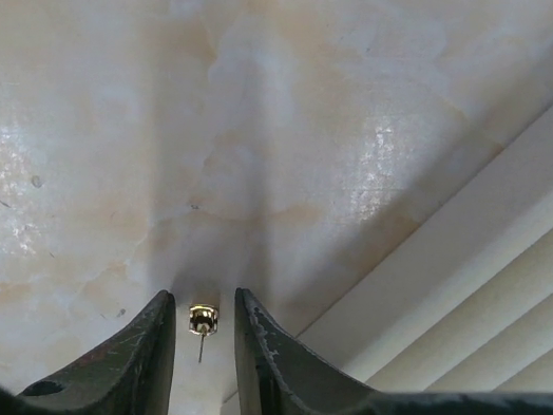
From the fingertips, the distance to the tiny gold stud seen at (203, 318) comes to 9 millimeters.
